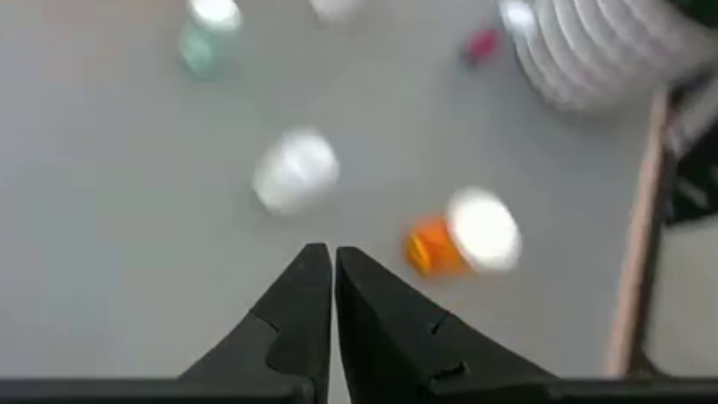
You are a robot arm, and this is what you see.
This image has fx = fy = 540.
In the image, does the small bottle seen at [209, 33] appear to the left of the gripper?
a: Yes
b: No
a
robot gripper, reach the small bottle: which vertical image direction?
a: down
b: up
b
